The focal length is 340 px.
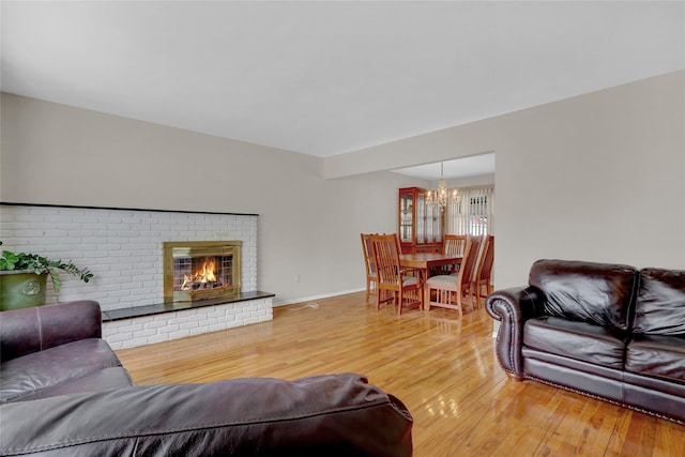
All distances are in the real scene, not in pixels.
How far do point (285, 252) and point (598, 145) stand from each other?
12.6 ft

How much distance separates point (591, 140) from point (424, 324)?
2.46 meters

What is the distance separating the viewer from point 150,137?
3.73 metres

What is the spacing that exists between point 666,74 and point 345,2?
2620mm

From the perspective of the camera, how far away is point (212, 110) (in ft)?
11.1

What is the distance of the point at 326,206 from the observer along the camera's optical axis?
18.1 ft

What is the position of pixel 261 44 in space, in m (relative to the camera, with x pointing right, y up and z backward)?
(-0.52, 1.19, -2.17)

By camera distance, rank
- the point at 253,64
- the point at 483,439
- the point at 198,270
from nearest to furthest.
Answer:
the point at 483,439 → the point at 253,64 → the point at 198,270

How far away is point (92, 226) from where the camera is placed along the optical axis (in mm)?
3352

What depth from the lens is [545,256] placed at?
10.4 ft

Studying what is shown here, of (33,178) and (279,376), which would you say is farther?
(33,178)

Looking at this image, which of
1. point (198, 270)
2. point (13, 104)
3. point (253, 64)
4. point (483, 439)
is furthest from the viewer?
point (198, 270)

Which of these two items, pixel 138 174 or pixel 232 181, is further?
pixel 232 181

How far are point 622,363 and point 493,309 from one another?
0.79m

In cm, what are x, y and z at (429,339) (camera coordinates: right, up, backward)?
(88, -112, -338)

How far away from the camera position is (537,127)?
3.21 metres

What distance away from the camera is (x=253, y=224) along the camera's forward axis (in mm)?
4512

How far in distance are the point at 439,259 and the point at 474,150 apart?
1.67 meters

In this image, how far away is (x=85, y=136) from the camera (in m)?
3.34

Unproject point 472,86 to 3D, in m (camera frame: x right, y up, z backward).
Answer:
(1.08, 1.18, -2.78)

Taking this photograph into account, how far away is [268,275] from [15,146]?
115 inches

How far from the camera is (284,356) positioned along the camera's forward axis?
2951 mm

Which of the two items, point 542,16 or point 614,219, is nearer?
point 542,16
